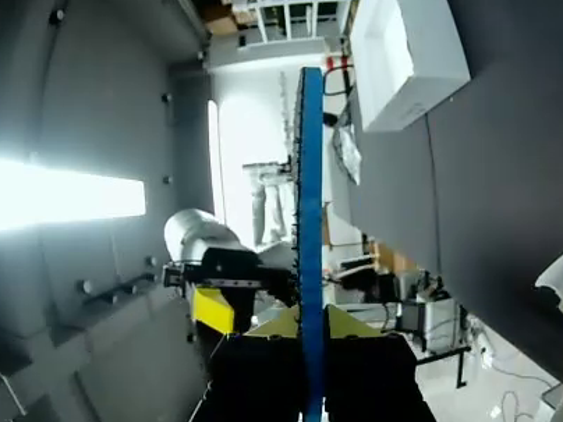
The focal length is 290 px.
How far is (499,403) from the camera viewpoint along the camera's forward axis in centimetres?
113.1

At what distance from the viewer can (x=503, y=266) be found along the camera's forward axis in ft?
1.065

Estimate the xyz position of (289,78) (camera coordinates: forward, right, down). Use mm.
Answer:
(4761, 91, -2289)

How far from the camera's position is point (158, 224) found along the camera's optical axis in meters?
4.204

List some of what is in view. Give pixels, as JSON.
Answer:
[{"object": "insole", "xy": [310, 194]}]

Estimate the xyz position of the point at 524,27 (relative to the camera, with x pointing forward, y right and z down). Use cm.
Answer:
(19.7, 26.8, -21.0)

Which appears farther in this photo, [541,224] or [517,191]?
[517,191]

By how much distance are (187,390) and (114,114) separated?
4.177 metres

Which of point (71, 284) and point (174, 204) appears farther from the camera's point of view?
point (174, 204)

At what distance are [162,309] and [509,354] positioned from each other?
13.399 feet

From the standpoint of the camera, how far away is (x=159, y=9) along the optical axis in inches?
123.64

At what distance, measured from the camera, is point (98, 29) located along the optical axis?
2.494m

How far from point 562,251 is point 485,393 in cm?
189.9

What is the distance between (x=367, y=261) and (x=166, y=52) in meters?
4.815

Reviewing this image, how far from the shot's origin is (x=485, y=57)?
29.3cm

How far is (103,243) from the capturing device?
9.326 feet

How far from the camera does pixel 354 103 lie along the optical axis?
4.188ft

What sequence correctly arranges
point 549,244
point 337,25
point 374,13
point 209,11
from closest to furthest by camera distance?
point 549,244
point 374,13
point 209,11
point 337,25
